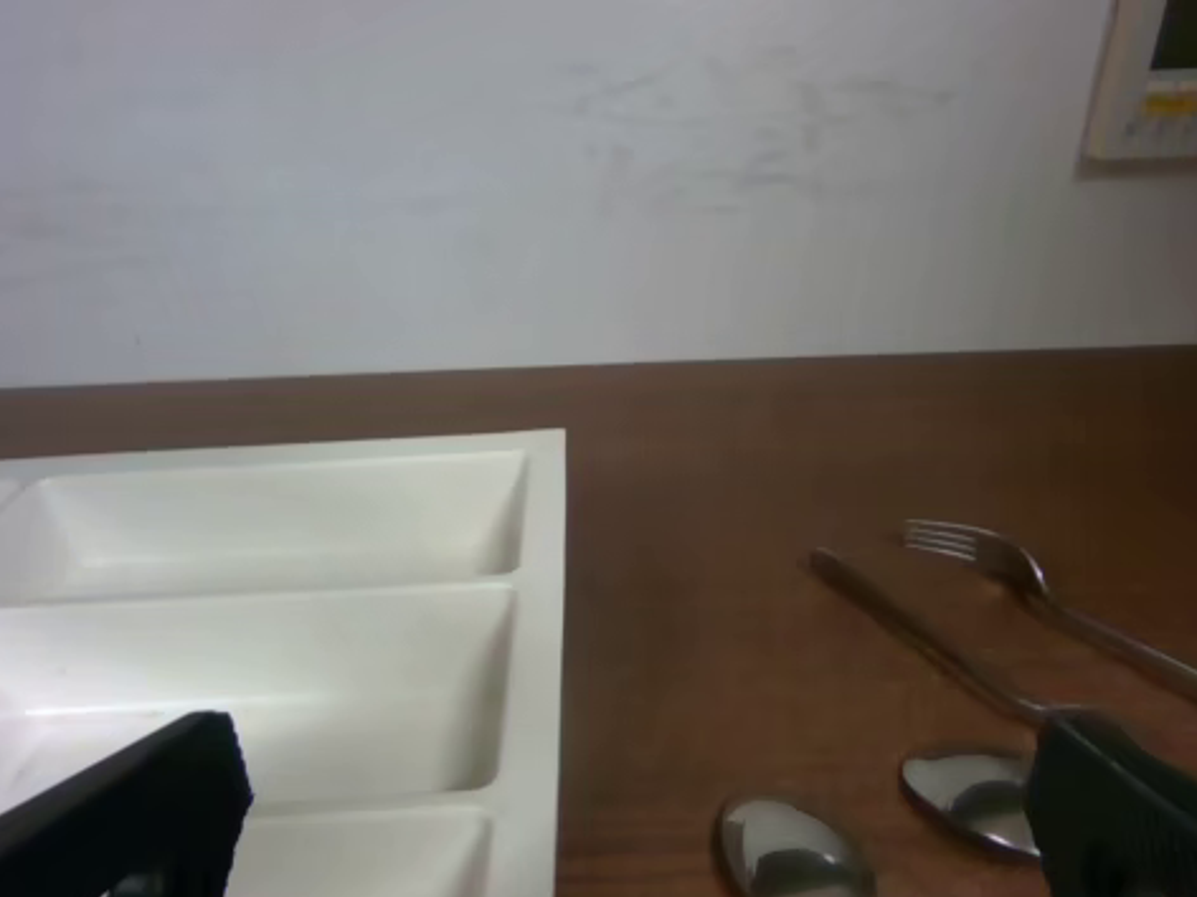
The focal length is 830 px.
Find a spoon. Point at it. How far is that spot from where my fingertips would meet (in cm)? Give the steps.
Where the fingertips would meet: at (624, 755), depth ≈ 9.5 cm
Spoon: at (800, 870), depth ≈ 26.4 cm
Ahead = object depth − fingertip depth = 26.4 − 9.5 = 16.9 cm
Right of the fingertips ≈ 5.6 cm
Down from the fingertips ≈ 10.0 cm
Total distance = √(ahead² + right² + down²) = √(16.9² + 5.6² + 10.0²) = 20.4 cm
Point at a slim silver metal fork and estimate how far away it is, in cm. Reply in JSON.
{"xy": [964, 543], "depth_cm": 41.0}
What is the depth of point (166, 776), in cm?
8.0
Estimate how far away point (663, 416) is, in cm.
54.5
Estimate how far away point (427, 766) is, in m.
0.30
